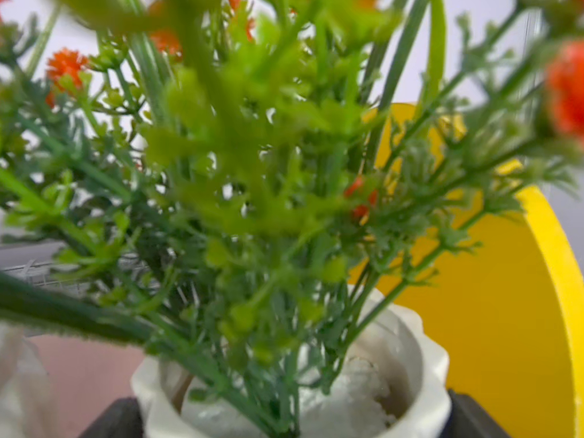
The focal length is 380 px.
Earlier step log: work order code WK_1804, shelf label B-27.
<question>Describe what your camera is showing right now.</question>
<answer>A close-up of a green plant with small orange-red flowers in a white scalloped pot, with a large curved yellow object behind it.</answer>
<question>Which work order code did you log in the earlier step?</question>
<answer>WK_1804</answer>
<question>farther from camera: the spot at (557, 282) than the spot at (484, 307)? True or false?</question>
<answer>False</answer>
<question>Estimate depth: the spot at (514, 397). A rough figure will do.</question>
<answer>Roughly 142 mm from the viewpoint.</answer>
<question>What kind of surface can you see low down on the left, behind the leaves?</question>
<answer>There is a plain, dull pinkish surface there.</answer>
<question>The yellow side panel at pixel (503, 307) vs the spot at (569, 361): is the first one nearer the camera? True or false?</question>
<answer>False</answer>
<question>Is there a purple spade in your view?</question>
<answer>No, there isn't.</answer>
